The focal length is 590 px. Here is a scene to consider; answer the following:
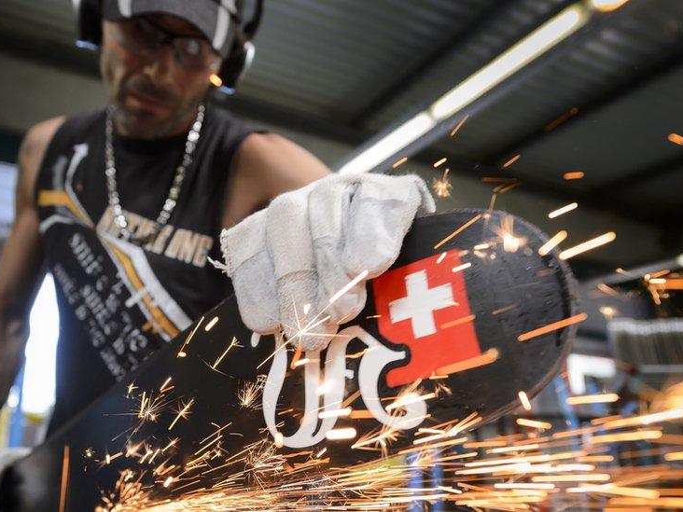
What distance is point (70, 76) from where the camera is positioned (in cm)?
355

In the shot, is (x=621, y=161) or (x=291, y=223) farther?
(x=621, y=161)

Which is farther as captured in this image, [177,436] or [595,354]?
[595,354]

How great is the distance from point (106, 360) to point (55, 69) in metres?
2.88

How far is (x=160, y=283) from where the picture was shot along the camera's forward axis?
50.0 inches

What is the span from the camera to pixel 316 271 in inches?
27.5

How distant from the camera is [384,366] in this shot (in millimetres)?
693

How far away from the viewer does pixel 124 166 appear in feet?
4.66

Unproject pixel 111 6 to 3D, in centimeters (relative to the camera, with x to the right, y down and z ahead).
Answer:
(-49, -54, 125)

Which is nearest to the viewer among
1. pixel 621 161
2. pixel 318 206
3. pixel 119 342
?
pixel 318 206

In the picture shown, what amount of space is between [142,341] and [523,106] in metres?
2.80

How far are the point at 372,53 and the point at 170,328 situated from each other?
253cm

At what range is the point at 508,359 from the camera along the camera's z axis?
62 centimetres

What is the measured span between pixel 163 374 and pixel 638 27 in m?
3.10

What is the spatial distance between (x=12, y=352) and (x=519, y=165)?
9.69 feet

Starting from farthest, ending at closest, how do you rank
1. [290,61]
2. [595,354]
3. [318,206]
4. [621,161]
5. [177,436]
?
1. [595,354]
2. [621,161]
3. [290,61]
4. [177,436]
5. [318,206]

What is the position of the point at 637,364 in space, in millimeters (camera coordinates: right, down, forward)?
(2306, 844, 4639)

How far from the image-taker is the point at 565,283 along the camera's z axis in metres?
0.59

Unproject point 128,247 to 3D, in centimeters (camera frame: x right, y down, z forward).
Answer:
(-48, -2, 132)

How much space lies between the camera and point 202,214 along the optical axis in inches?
50.9

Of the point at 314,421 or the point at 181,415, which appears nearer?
the point at 314,421

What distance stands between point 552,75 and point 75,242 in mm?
2788

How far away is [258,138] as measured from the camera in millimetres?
1351
